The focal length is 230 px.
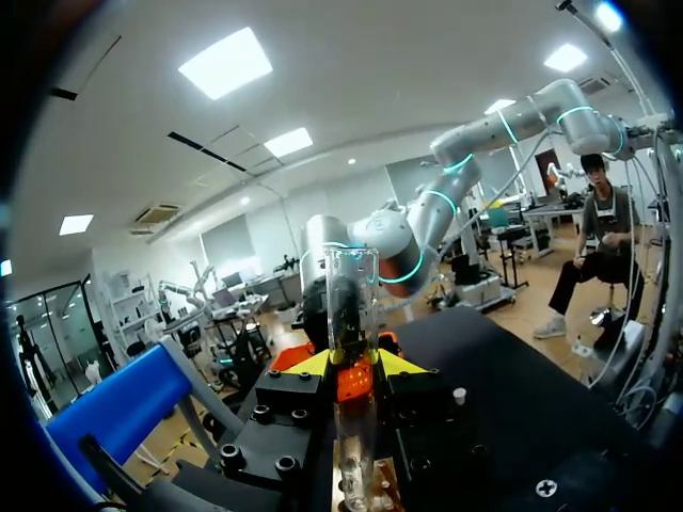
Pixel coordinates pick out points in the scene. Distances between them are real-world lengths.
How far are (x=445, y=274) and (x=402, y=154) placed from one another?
285.4 cm

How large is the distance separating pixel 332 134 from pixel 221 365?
11.556ft

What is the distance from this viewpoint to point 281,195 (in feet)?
16.330

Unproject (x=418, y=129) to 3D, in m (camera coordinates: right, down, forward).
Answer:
(1.178, -2.450, 3.378)

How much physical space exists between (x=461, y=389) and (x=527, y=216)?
355.3 cm

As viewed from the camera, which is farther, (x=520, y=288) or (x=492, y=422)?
(x=520, y=288)

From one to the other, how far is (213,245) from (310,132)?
437.1 cm

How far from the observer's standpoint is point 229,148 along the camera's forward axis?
2.265 meters

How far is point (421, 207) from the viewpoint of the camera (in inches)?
19.29

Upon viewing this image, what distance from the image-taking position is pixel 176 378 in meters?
0.188

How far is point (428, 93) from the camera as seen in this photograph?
7.259ft

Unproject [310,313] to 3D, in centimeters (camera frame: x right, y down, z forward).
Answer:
(-4.7, 5.1, 24.5)

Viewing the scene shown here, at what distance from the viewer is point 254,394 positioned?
1.648 feet

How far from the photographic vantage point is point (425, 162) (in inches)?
84.73

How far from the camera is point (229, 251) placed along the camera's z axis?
5.392m

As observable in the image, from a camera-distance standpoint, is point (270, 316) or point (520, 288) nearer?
point (520, 288)

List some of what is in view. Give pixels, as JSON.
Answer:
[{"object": "tube", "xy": [352, 309]}]

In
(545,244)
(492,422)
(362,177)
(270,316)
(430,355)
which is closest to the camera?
(492,422)
